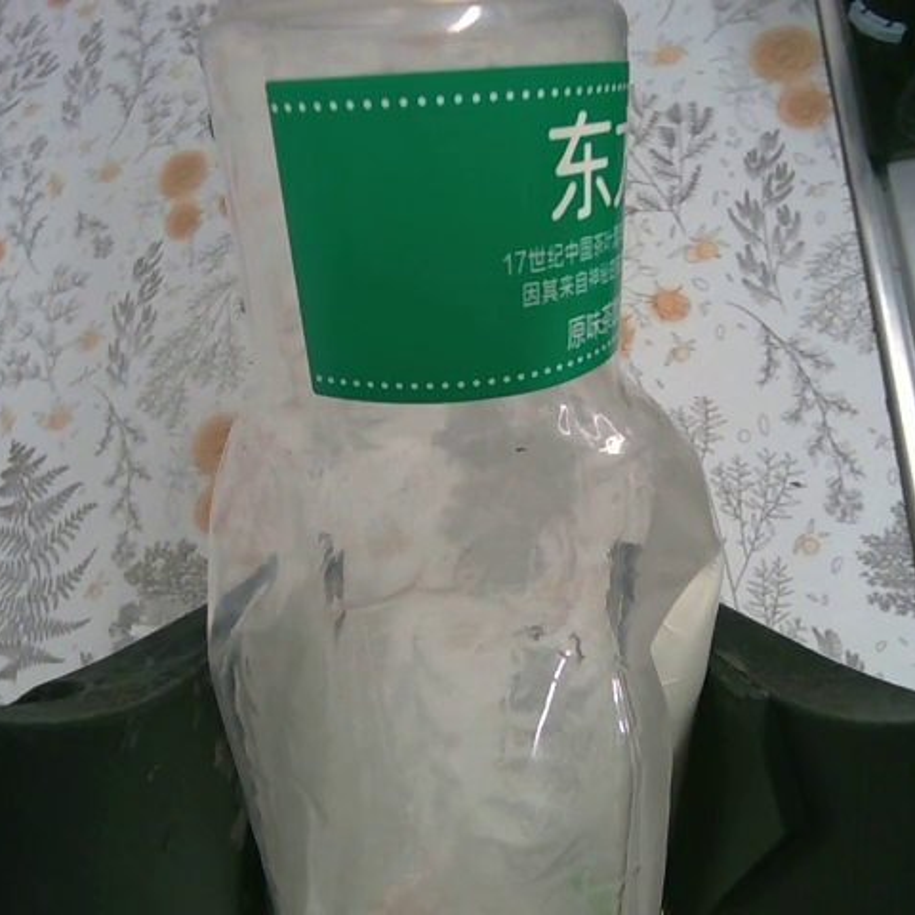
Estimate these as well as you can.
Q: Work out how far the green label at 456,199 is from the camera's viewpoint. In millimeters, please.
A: Looks like 61 millimeters.
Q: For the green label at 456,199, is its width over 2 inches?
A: Nope
